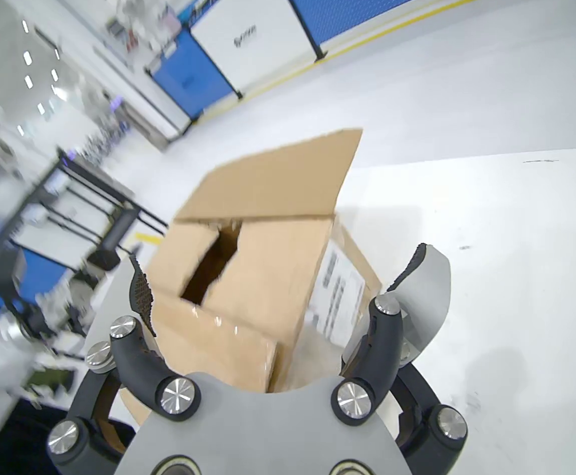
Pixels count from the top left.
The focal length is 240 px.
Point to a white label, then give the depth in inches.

336,291, 8.6 inches

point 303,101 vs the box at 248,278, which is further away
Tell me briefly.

Looks like point 303,101.

